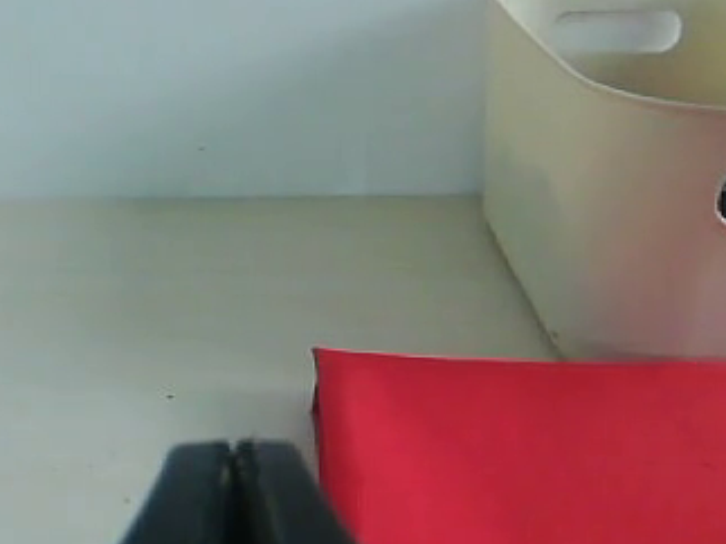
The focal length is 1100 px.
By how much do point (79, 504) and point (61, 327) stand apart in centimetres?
13.5

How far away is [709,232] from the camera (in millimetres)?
460

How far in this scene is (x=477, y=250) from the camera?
24.75 inches

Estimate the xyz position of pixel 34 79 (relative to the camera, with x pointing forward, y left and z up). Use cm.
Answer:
(62.8, 19.2, 11.3)

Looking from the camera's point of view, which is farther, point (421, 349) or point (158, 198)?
point (158, 198)

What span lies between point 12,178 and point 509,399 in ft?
1.169

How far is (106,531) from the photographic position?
0.414 m

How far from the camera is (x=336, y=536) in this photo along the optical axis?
0.314 feet

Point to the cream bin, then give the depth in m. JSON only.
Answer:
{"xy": [702, 178], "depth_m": 0.448}

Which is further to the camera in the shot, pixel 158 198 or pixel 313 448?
pixel 158 198

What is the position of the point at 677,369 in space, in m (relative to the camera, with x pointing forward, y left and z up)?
(0.477, -0.127, -0.039)

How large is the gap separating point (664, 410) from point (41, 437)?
25.4 cm

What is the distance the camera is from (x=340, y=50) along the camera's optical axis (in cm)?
64.0

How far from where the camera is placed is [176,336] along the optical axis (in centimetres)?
53.8

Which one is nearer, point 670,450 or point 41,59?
point 670,450

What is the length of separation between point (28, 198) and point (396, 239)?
0.230 metres

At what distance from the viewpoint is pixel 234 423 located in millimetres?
477

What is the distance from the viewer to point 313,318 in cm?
55.8
